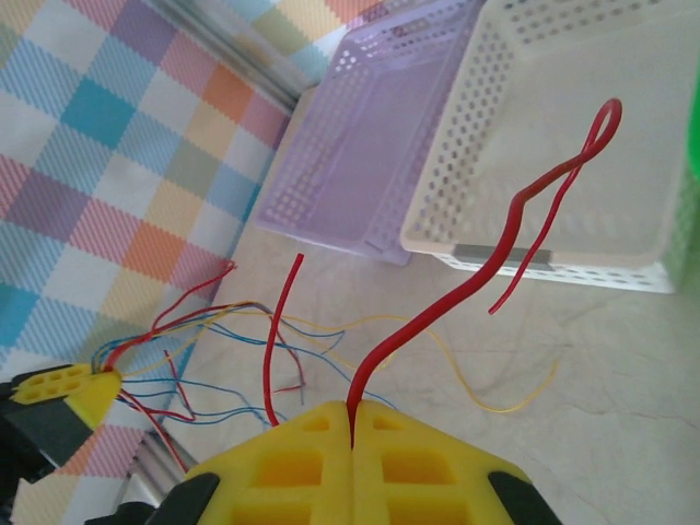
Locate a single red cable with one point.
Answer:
(481, 273)

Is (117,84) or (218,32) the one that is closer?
(117,84)

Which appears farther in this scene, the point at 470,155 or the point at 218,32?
the point at 218,32

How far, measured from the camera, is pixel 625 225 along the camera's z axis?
34.2 centimetres

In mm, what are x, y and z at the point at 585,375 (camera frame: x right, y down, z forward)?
(182, 85, 323)

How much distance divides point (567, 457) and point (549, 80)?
0.369m

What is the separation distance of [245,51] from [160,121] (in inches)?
8.90

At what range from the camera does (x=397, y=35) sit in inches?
24.03

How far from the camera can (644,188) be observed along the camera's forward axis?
0.343 metres

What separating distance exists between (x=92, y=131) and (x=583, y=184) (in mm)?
723

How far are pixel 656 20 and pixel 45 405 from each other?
0.594m

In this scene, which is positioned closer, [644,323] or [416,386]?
[644,323]

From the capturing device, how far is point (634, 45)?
1.308ft

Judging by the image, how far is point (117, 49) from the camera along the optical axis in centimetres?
72.3

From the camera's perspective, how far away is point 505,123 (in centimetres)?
47.1

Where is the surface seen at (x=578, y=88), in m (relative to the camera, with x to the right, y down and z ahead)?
(0.233, -0.176, 0.425)

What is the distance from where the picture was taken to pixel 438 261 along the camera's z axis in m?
0.467

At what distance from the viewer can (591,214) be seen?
0.366 meters
